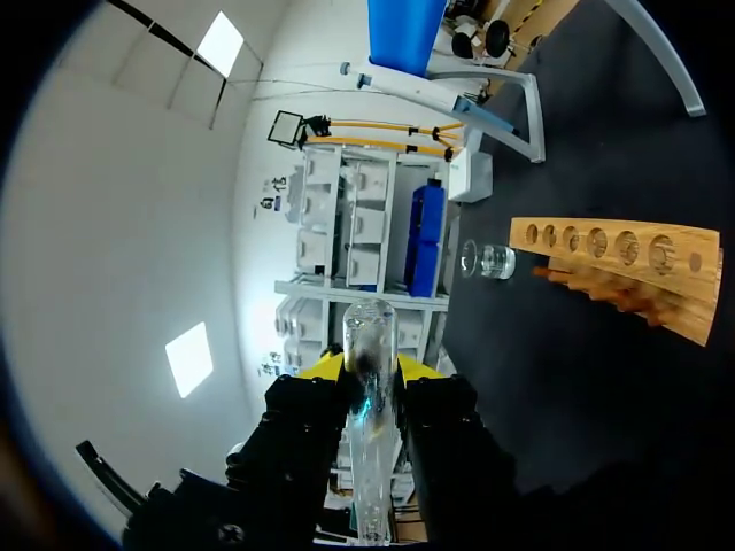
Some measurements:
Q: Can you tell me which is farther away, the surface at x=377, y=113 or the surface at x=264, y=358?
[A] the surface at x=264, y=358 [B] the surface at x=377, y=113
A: A
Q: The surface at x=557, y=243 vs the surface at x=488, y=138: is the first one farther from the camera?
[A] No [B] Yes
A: A
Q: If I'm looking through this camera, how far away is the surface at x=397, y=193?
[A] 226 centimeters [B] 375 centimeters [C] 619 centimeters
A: A
